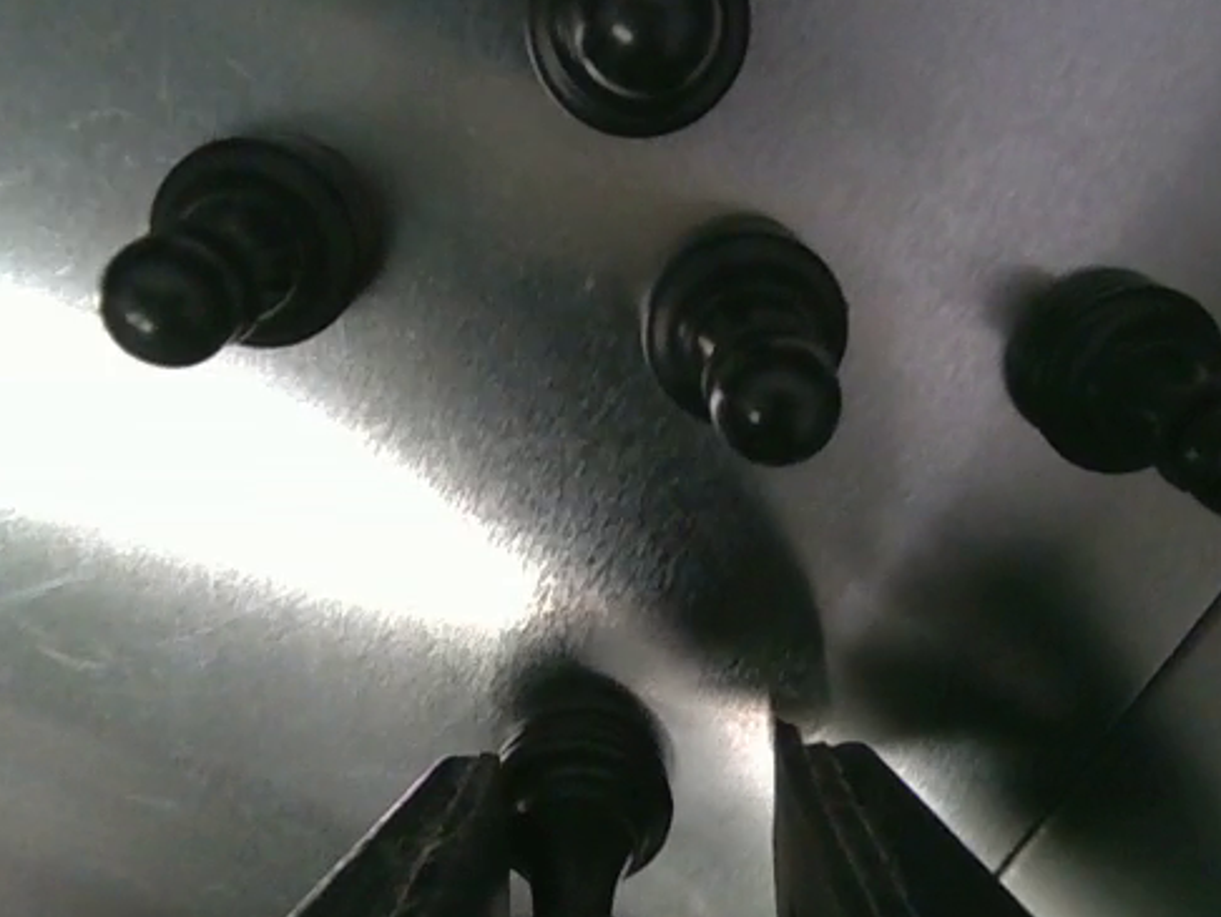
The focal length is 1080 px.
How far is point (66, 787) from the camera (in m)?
0.103
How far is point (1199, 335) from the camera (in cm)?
8.2
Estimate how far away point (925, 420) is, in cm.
9.3
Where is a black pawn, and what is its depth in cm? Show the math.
Pixel: (1121, 385)
Edges: (1136, 471), (1206, 312)
Apparent size = √((1206 − 1136)² + (471 − 312)²) = 174 px
Physical size ≈ 1.4 cm
Distance = focal length × physical size ÷ apparent size = 1080 × 1.4 ÷ 174 = 8.7 cm
